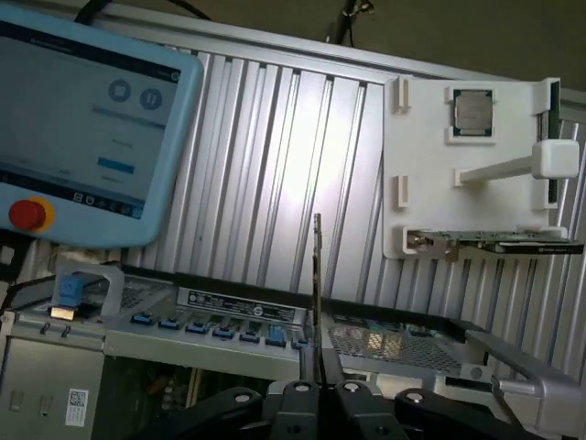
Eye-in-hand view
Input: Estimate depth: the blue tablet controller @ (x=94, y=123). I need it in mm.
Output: 381
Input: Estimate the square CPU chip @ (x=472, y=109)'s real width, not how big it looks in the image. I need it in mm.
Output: 44
